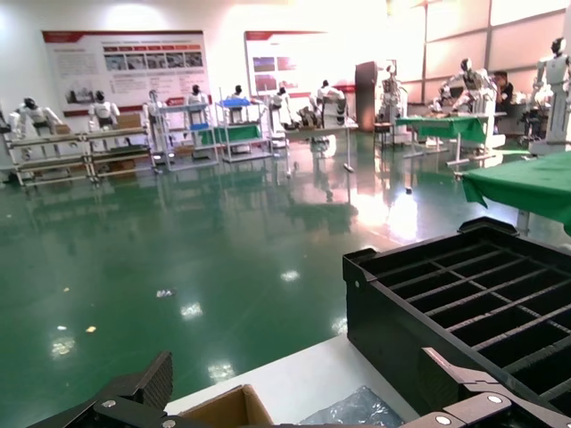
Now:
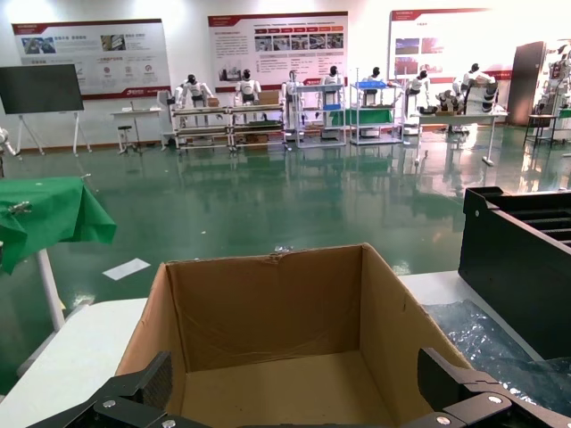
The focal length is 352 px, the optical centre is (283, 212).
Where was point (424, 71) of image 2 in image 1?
[282, 88]
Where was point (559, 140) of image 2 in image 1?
[399, 143]
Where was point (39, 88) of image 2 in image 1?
out of view
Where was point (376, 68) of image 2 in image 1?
[238, 86]
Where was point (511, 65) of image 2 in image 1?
[353, 80]
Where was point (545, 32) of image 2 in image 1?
[374, 53]
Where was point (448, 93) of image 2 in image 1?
[306, 109]
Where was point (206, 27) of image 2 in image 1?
[41, 43]
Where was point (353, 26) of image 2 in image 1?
[210, 45]
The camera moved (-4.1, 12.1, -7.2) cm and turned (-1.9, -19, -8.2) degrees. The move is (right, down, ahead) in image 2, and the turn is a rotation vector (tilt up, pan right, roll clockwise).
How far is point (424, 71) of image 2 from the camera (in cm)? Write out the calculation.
In image 1: (282, 88)
Lens distortion: small
Corrected for the turn = (282, 88) rotated by (1.9, 19, 8.2) degrees = (424, 76)
Shift in y = 76 − 71 = 5 px, too small to triangulate
Depth by eye ≈ 634.1 cm
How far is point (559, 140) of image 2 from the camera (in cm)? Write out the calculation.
In image 1: (399, 143)
Lens distortion: small
Corrected for the turn = (399, 143) rotated by (1.9, 19, 8.2) degrees = (564, 146)
Shift in y = 146 − 140 = 6 px, too small to triangulate
Depth by eye ≈ 564.5 cm
